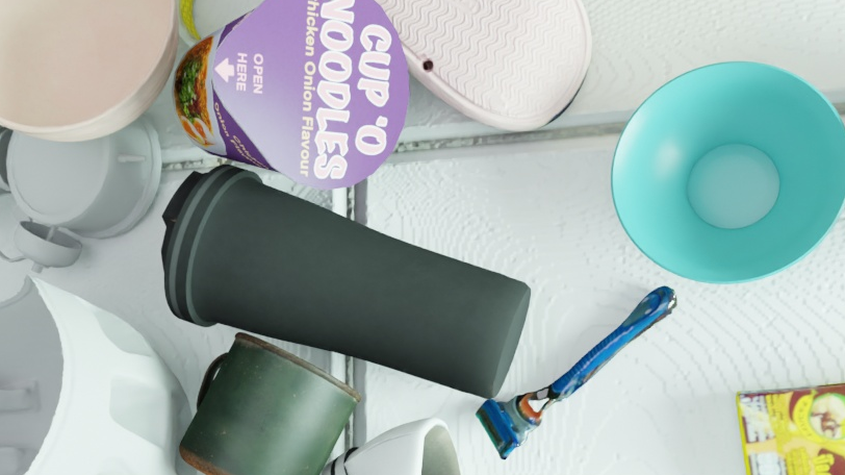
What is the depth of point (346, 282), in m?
0.540
